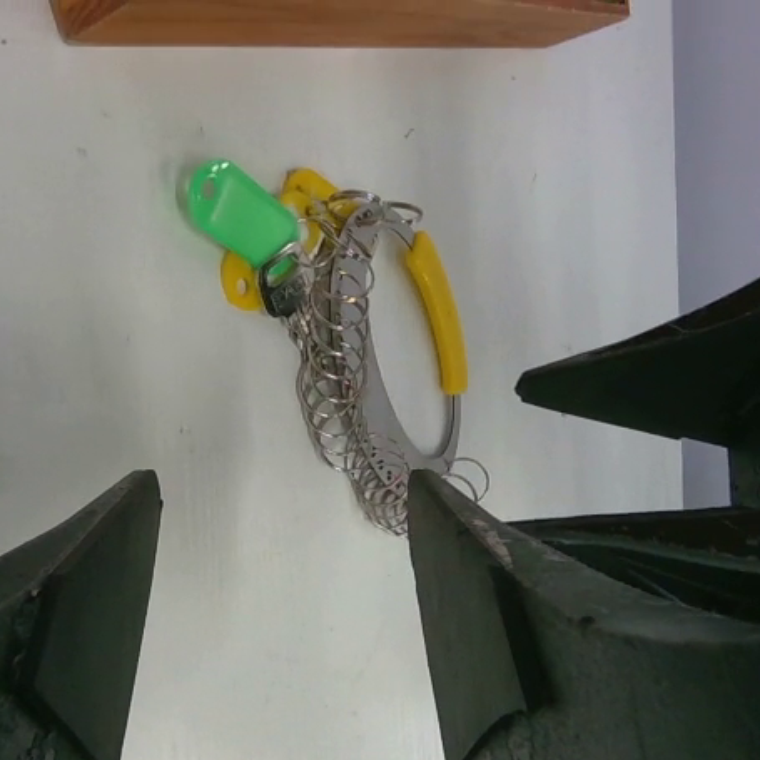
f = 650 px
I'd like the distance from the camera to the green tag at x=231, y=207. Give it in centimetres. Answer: approximately 19.5 centimetres
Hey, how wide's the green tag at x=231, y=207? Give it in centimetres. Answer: approximately 2.2 centimetres
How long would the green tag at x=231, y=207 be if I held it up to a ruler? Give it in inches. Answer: approximately 1.4 inches
